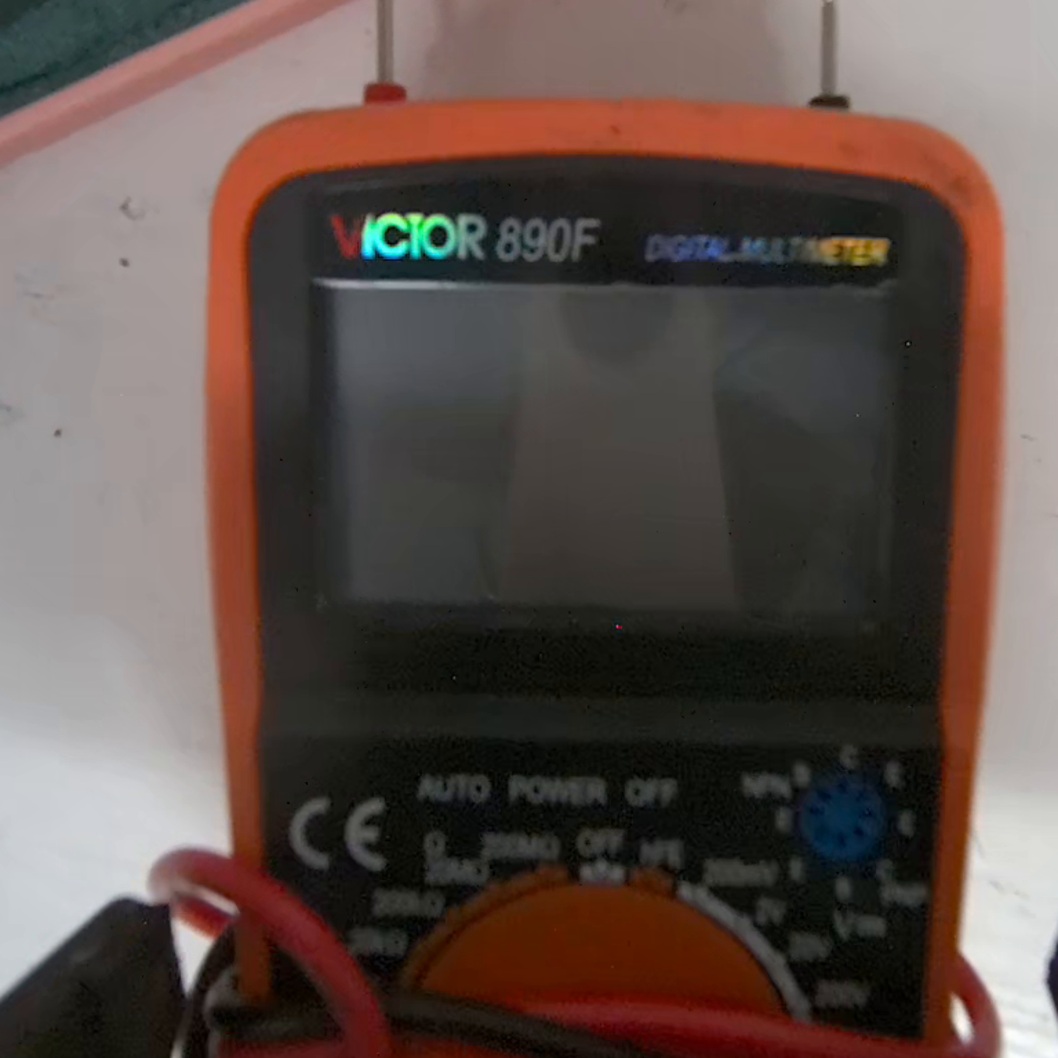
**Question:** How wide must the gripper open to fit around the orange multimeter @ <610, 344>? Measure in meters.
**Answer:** 0.074 m.

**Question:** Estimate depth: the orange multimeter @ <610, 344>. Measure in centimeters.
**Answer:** 8.7 cm.

